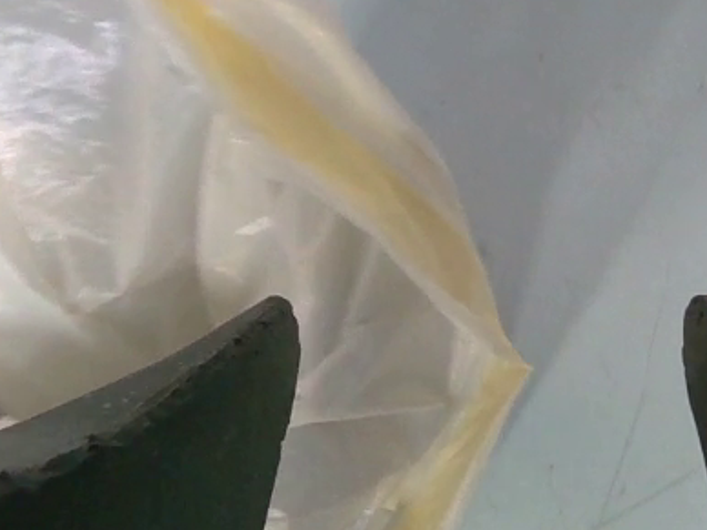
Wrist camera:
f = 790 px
Operator: what is distance of point [614, 95] to the camera
Give it in m. No need to be exact. Use a full sentence.
Robot: Seen from the camera, point [614, 95] lies at a depth of 0.47m.
Operator: distance camera point [573, 168]
Give it in m. No need to be exact. Use a full sentence.
Robot: Point [573, 168] has a depth from the camera of 0.46m.
Operator: Depth of point [487, 141] from the viewer (m)? No need to be exact. Use a full sentence.
Robot: The camera sees point [487, 141] at a depth of 0.49m.
Operator: How far back from the lens is point [611, 212] (m)? No need to be exact. Use a full sentence.
Robot: The distance between the lens and point [611, 212] is 0.45m.
